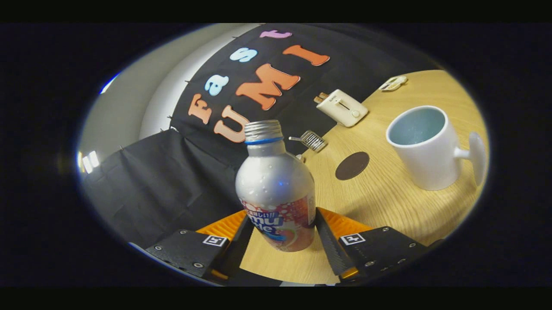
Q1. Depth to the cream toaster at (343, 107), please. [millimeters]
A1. 402 mm

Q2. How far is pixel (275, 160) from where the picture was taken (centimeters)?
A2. 10.0 cm

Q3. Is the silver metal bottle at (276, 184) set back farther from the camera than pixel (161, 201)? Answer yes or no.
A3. no

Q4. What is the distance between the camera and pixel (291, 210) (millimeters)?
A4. 98 mm

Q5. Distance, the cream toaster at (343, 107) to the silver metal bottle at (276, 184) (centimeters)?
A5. 43.6 cm

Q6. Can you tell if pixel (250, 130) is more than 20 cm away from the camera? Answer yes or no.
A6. no

